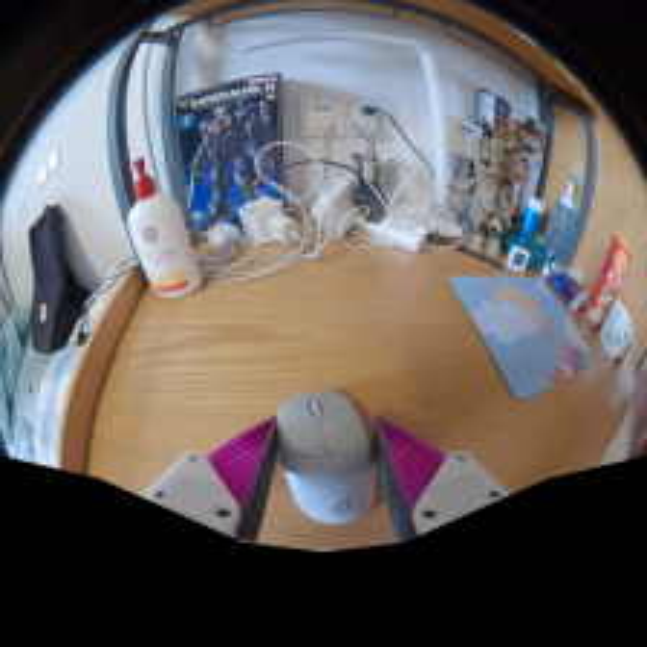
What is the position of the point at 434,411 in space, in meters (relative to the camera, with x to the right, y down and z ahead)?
(0.101, 0.081, 0.205)

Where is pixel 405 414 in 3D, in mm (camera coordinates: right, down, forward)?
(72, 81, 205)

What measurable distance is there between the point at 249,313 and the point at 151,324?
5.66 inches

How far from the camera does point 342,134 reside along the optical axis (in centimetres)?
38.1

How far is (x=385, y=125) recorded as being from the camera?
14.47 inches

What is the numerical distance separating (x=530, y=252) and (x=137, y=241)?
681 mm

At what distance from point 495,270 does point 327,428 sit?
16.06 inches

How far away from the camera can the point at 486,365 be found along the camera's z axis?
23.6 centimetres

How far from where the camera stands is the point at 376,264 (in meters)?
0.361

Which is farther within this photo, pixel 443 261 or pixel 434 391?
pixel 443 261

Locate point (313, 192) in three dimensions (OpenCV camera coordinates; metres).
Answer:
(-0.022, -0.269, 0.473)

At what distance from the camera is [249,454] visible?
0.105 metres

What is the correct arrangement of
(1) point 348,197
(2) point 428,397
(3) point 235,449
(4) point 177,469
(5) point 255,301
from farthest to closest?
(1) point 348,197
(5) point 255,301
(2) point 428,397
(3) point 235,449
(4) point 177,469

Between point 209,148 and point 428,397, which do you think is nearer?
point 428,397

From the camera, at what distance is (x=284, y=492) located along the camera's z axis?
6.32 inches

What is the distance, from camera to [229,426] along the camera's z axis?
198mm

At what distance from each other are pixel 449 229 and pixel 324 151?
0.283 m

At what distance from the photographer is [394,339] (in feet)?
0.868

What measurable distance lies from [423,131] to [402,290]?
367 millimetres

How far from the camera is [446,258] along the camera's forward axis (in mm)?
380

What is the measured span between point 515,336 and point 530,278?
20.1 centimetres

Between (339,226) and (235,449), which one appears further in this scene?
(339,226)

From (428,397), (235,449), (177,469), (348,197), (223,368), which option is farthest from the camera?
(348,197)
